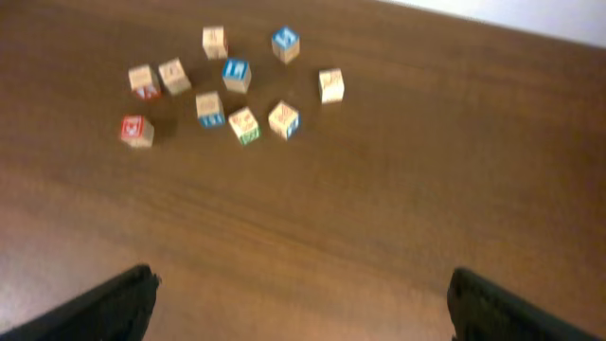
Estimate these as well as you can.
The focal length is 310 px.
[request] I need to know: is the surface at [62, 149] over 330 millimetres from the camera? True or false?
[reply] True
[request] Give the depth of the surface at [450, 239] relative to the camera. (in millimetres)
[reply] 381 millimetres
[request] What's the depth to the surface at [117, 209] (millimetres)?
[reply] 401 millimetres
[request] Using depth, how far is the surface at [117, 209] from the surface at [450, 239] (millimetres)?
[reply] 428 millimetres
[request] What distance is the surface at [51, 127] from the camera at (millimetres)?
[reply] 438 millimetres
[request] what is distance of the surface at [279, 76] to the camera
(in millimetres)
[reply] 456 millimetres
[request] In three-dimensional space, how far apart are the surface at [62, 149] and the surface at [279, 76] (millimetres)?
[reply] 324 millimetres
